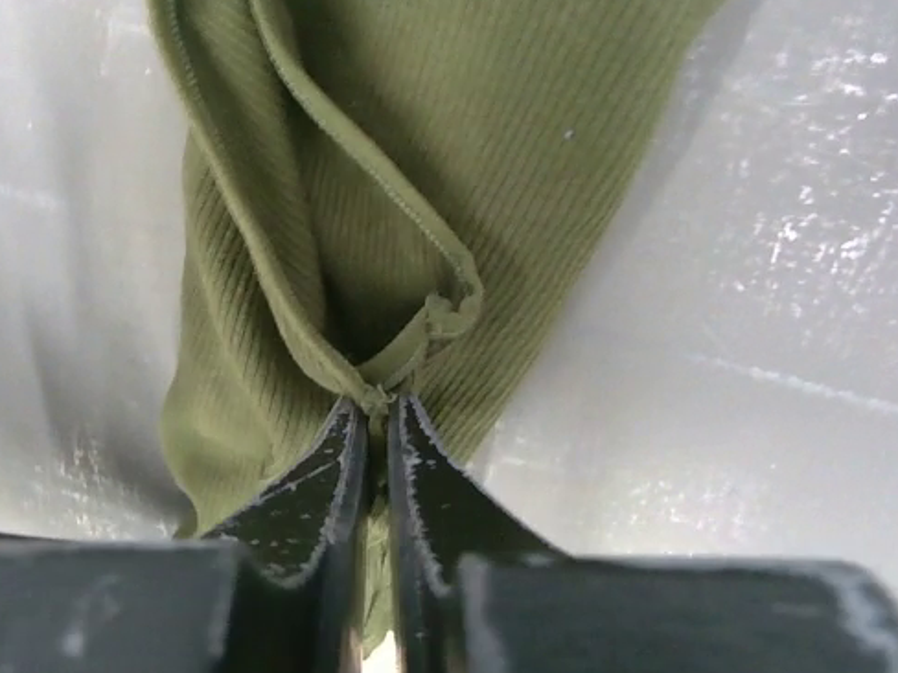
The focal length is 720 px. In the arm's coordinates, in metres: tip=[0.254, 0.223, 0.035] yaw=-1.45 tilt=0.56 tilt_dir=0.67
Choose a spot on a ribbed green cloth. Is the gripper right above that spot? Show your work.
Ribbed green cloth: at (422, 54)
Spot straight below the gripper: (414, 357)
Offset right in the image ~ 0.004 m
Offset up in the image ~ 0.068 m
Image right, in the arm's axes = (cos(yaw), sin(yaw)) = (cos(-1.45), sin(-1.45)) = (0.121, -0.993)
Image up, in the arm's axes = (-sin(yaw), cos(yaw)) = (0.993, 0.121)
Move = offset right * image right + offset up * image up = 0.004 * (0.121, -0.993) + 0.068 * (0.993, 0.121) = (0.068, 0.004) m
Goal = tip + move = (0.254, 0.223) + (0.068, 0.004) = (0.322, 0.227) m
Distance to move = sqrt(0.068**2 + 0.004**2) = 0.068 m
Lined up (within 0.02 m)? 0.068 >= 0.02, so no
